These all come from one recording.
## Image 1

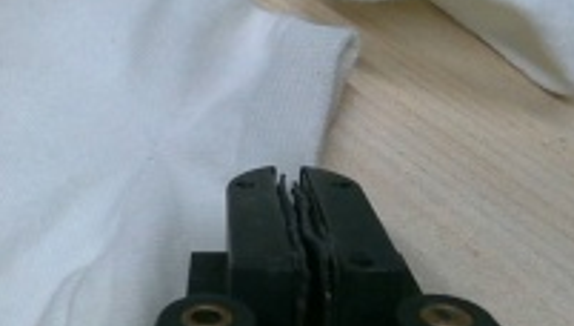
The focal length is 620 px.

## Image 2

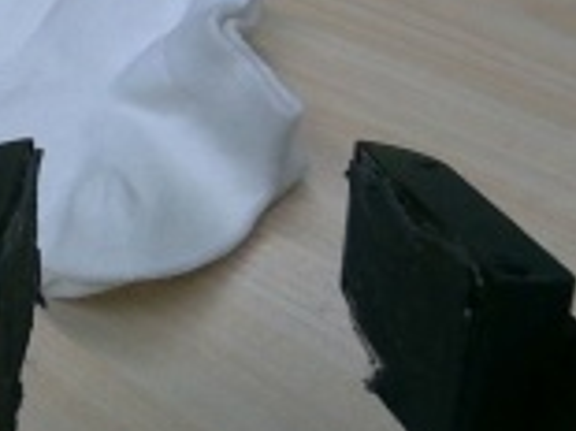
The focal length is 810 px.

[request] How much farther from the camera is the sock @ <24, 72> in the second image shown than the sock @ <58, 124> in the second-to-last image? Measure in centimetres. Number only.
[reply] 6.9
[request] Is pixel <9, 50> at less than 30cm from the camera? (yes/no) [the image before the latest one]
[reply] Yes.
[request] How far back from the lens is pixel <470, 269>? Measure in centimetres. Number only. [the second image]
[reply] 7.1
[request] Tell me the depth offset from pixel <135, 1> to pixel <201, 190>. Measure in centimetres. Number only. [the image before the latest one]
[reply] -3.2
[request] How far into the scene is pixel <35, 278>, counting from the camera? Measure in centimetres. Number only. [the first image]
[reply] 10.6
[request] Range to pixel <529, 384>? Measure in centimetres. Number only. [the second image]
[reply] 7.3
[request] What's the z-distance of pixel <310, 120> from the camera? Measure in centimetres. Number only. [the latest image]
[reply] 19.7
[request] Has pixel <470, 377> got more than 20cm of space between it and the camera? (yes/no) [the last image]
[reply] No.
